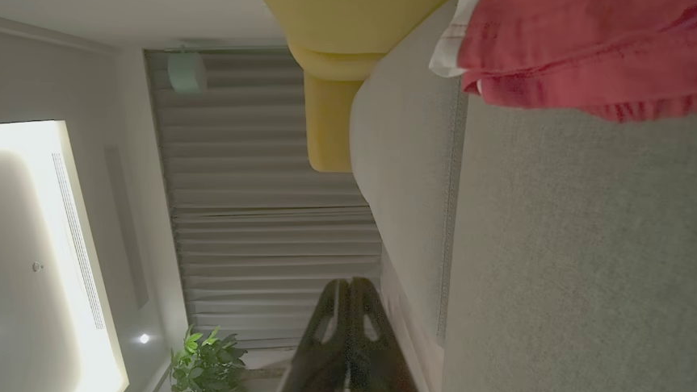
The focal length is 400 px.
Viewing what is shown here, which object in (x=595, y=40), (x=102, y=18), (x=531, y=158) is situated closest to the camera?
(x=595, y=40)

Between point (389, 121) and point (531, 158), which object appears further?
point (389, 121)

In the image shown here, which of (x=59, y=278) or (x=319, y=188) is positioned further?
(x=319, y=188)

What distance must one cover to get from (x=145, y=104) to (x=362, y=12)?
3.27 meters

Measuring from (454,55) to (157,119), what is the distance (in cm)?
394.7

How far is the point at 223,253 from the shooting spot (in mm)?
3909

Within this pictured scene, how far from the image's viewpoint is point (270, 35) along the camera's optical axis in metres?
3.06

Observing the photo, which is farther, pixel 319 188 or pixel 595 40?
pixel 319 188

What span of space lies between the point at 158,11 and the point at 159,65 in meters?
1.47

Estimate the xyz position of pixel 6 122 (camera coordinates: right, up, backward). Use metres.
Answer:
(-1.992, 0.429, -2.346)

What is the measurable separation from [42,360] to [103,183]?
1.44 m

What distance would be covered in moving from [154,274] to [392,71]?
12.109ft

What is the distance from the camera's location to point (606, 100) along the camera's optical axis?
121mm

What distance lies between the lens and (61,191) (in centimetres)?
288.9

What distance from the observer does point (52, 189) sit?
2848 millimetres

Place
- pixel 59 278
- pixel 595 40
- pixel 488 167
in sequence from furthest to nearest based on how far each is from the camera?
pixel 59 278
pixel 488 167
pixel 595 40

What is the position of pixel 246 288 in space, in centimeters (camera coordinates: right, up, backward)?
(-104.9, -94.3, -397.5)

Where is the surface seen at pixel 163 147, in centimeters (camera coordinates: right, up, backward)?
(-167.9, 43.0, -372.4)

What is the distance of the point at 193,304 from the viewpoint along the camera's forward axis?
399.9 centimetres

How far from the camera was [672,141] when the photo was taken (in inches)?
5.63

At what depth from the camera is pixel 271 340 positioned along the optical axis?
13.339ft

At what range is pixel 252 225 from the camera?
12.676ft

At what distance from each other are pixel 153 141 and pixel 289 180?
1237mm
